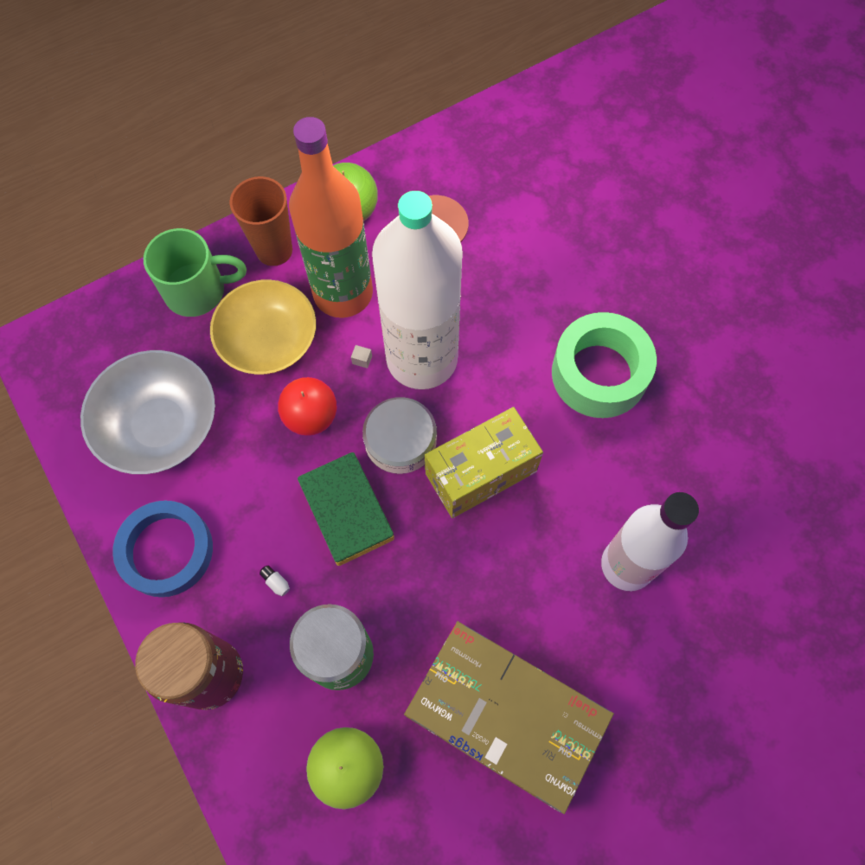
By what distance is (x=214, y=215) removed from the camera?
185.9 centimetres

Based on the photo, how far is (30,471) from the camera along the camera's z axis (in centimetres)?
165.9

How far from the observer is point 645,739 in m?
0.91

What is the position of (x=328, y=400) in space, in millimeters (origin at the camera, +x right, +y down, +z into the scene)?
(-119, -37, 992)

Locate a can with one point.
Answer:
(331, 647)

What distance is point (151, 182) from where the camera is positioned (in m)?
1.89

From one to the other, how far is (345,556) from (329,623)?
4.73 inches

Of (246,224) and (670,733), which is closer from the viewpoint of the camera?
(670,733)

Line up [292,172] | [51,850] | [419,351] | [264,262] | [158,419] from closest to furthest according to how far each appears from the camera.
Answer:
1. [419,351]
2. [158,419]
3. [264,262]
4. [51,850]
5. [292,172]

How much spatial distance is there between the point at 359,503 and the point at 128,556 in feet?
0.86

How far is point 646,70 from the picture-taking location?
1221 millimetres

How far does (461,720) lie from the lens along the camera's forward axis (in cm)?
87.3

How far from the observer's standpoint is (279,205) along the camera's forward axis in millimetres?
1066

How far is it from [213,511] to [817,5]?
1.11m

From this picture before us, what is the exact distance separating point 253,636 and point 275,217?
0.48 m

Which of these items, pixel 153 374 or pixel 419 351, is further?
pixel 153 374

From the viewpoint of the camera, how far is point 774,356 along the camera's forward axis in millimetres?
1064

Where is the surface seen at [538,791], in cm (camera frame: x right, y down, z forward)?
(10.3, 35.1, 84.9)
